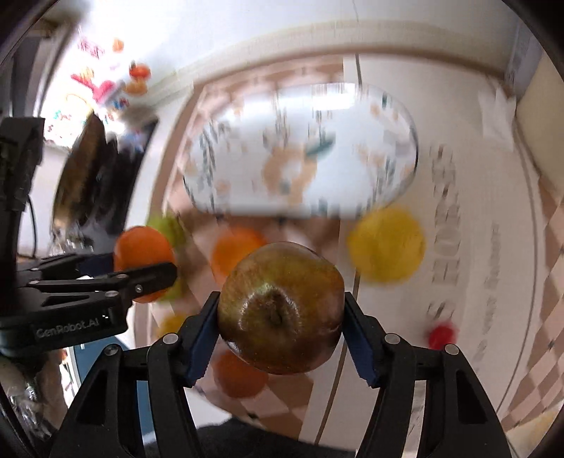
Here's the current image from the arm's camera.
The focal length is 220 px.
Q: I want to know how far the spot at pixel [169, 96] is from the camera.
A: 387 mm
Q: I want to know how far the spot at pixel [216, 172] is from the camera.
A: 267 mm
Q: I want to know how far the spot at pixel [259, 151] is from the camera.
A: 249 mm
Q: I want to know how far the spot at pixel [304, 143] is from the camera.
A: 228 mm
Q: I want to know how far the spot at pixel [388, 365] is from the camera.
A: 58 mm
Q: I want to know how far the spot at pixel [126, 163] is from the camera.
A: 406 mm
